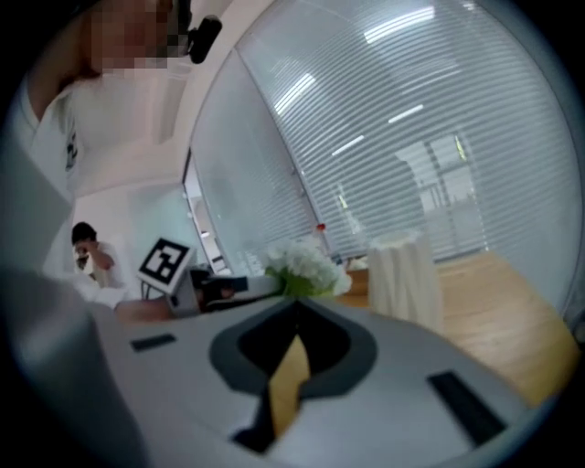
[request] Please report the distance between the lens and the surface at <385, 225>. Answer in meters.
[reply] Roughly 0.406 meters from the viewpoint.
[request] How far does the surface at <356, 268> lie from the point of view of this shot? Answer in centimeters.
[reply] It's roughly 38.4 centimeters from the lens.
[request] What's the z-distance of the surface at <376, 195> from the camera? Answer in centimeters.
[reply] It's about 39.8 centimeters away.
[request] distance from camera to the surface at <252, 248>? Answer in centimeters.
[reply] Estimated at 89.7 centimeters.
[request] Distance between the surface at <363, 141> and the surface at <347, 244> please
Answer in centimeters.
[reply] About 36.3 centimeters, straight-line.
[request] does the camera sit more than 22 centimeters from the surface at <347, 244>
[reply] Yes.
